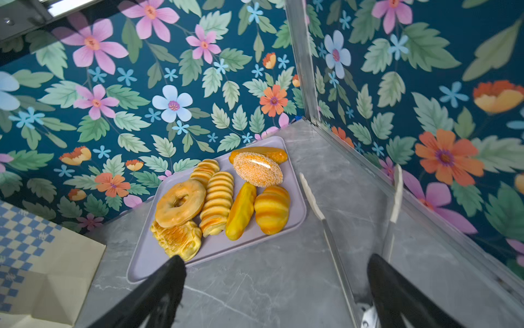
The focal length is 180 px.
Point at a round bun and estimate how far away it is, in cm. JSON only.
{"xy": [257, 169], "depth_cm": 37.4}
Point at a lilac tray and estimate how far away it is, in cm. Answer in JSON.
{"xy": [148, 258], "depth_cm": 38.7}
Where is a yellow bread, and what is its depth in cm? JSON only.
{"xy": [179, 239], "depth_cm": 34.3}
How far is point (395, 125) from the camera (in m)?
0.336
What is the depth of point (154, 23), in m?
0.343
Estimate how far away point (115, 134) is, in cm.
44.0
